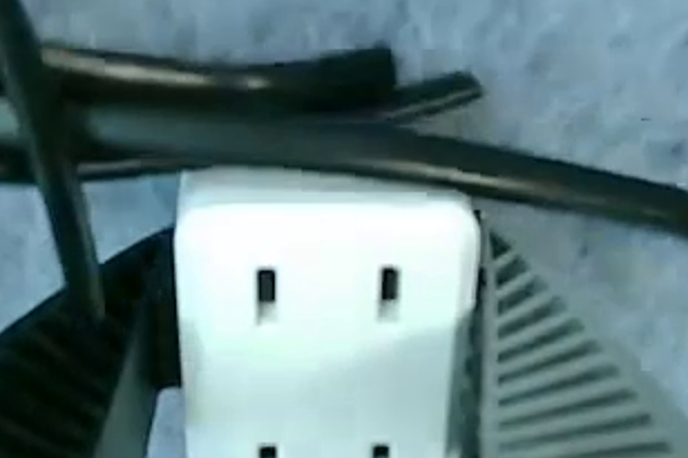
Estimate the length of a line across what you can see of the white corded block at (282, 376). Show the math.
True span ≈ 3.0 cm
Edge pixels: (184, 367), (451, 394)
Span in pixels = √((451 - 184)² + (394 - 367)²) = 268 px
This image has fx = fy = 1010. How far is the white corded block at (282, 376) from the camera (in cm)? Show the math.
Distance from the camera = focal length × true span / span in pixels = 1010 × 3.0 / 268 = 11.3 cm
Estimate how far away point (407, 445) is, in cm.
11.8
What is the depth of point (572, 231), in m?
0.135
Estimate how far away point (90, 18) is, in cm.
11.0
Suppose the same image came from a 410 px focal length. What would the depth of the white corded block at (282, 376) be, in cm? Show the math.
Distance from the camera = focal length × true span / span in pixels = 410 × 3.0 / 268 = 4.6 cm
